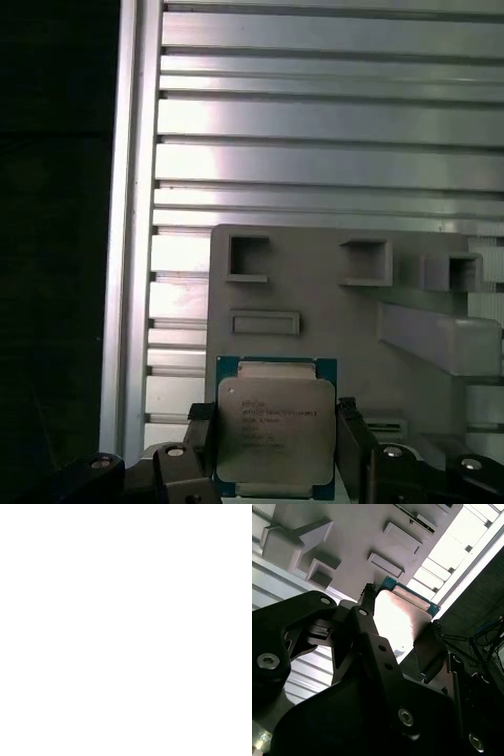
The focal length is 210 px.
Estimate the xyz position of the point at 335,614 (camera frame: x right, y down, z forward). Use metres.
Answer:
(-0.022, -0.008, 0.108)

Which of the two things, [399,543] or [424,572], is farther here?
[424,572]

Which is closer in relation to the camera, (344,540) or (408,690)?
(408,690)

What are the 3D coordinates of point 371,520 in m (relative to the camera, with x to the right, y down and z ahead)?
(-0.008, -0.153, 0.289)

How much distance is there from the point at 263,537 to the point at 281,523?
43 mm

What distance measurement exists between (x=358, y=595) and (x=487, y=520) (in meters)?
0.221

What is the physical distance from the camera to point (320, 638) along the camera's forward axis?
0.107m

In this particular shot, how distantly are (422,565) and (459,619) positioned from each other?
108.9 centimetres

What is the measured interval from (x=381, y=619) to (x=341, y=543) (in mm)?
213

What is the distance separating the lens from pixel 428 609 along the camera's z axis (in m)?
0.140

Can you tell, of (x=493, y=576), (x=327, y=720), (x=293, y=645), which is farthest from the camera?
(x=493, y=576)

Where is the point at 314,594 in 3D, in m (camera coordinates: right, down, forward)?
(-0.032, -0.018, 0.107)

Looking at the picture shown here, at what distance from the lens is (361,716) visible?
0.217ft

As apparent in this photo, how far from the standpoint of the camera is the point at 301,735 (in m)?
0.054

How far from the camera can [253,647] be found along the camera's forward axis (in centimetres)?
6.6

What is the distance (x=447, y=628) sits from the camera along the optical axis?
1359 millimetres

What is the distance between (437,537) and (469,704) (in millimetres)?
273

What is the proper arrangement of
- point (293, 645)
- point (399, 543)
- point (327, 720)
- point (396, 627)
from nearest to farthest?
point (327, 720) → point (293, 645) → point (396, 627) → point (399, 543)

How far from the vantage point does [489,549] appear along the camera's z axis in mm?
306

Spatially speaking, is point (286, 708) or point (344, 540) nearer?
point (286, 708)

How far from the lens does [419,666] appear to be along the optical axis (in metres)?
0.141

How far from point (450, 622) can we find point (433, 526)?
3.745ft

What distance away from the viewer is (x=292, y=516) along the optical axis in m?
0.293
